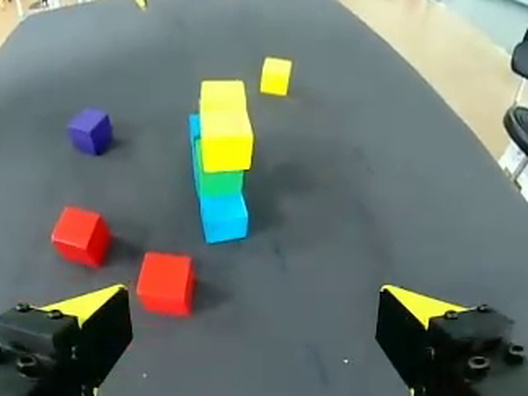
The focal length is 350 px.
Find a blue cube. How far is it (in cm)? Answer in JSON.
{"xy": [225, 214], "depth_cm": 23.7}
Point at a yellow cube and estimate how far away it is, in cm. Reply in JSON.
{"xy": [225, 126], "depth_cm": 20.6}
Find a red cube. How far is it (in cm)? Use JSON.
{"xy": [163, 287], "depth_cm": 19.2}
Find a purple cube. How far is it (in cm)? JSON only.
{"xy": [90, 126], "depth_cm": 28.4}
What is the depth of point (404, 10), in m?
3.085
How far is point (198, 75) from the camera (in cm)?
40.8
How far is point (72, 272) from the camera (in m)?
0.217
